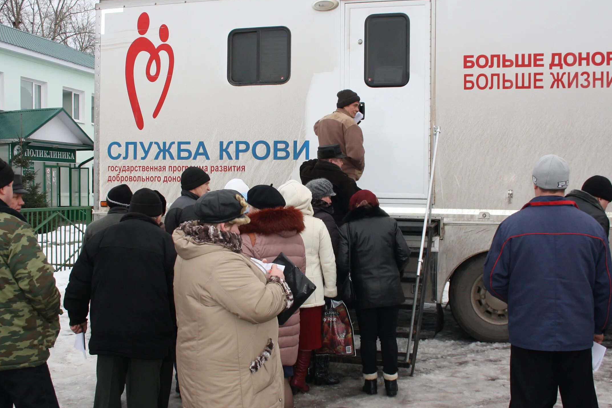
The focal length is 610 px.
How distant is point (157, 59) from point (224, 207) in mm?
3914

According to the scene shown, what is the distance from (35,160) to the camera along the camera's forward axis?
63.6 feet

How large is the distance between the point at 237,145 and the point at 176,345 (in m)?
3.31

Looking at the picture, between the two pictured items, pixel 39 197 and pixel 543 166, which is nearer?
pixel 543 166

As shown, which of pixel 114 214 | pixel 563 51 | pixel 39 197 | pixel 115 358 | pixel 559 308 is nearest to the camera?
pixel 559 308

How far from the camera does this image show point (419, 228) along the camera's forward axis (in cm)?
552

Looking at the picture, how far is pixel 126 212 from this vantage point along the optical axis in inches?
176

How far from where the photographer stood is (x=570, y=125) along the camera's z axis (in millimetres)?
5462

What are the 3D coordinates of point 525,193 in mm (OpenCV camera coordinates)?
(1968, -92, 5516)

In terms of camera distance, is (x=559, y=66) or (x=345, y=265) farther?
(x=559, y=66)

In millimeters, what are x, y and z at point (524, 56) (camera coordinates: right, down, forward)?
(1952, -1318, 5527)

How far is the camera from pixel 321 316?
4396 mm

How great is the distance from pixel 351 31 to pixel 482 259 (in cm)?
244

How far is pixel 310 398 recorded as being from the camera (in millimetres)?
4581

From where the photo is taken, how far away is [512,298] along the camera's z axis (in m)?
3.11

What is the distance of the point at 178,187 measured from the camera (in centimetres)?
613

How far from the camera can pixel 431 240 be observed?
523cm

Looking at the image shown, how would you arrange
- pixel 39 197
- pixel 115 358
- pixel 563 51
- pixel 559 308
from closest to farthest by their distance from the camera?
pixel 559 308, pixel 115 358, pixel 563 51, pixel 39 197

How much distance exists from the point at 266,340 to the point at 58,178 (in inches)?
794

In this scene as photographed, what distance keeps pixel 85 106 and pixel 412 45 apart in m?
20.7

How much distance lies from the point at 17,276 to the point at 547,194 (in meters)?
2.58

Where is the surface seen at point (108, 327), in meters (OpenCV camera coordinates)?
(-1.11, 0.69, 3.42)

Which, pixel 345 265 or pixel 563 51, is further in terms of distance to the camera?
pixel 563 51
